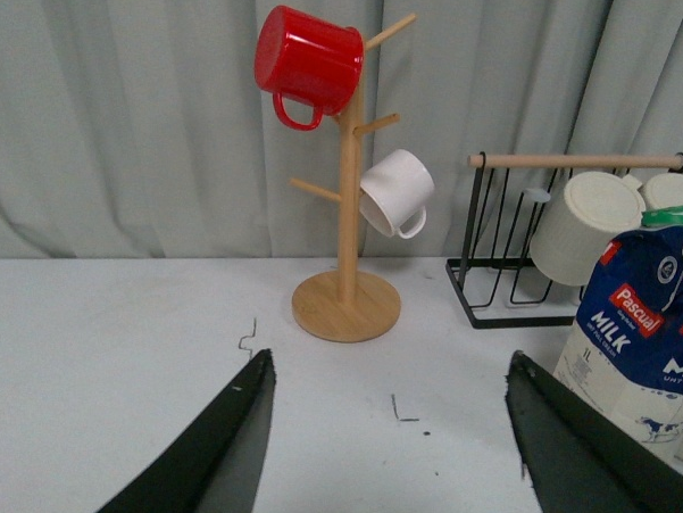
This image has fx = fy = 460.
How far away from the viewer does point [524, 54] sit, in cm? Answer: 47.4
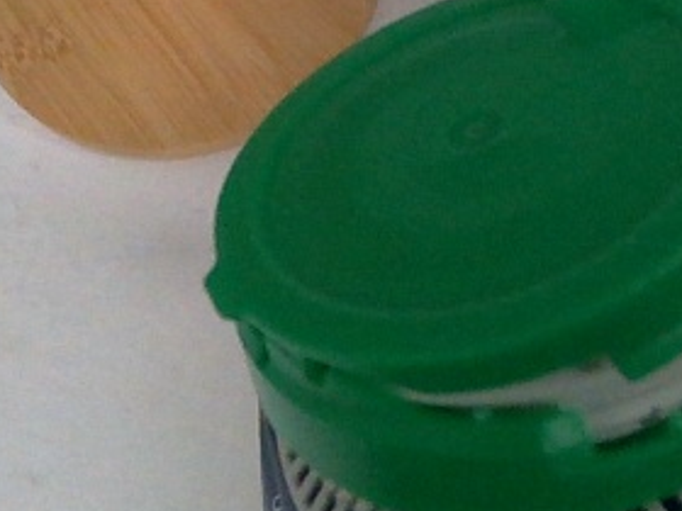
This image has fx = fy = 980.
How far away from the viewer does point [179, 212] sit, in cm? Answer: 27.3
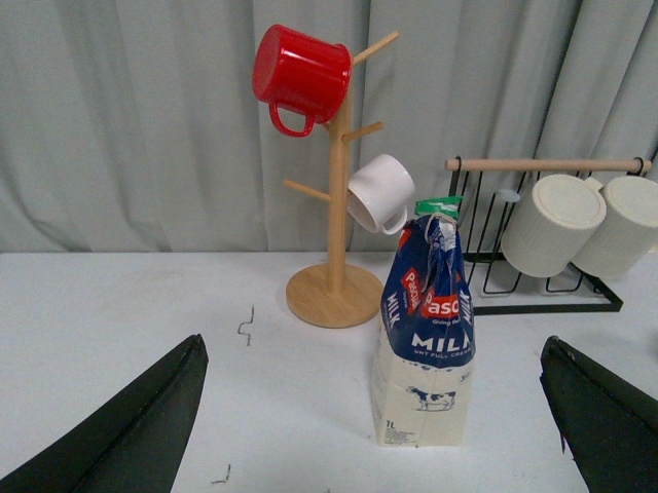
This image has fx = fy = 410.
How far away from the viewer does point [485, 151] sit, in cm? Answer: 53.0
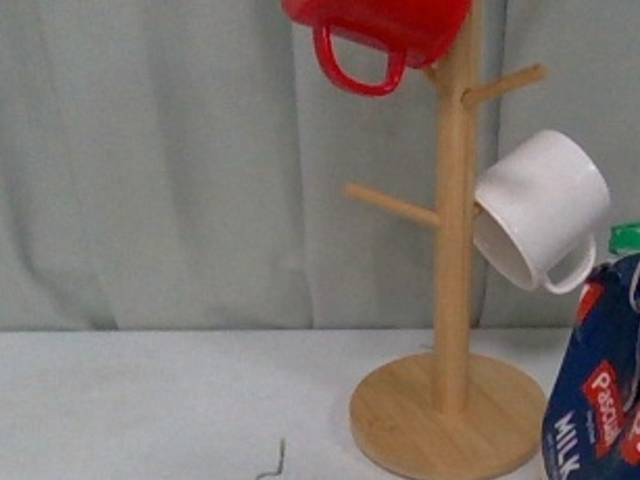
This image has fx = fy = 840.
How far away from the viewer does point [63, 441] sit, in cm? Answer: 52.1
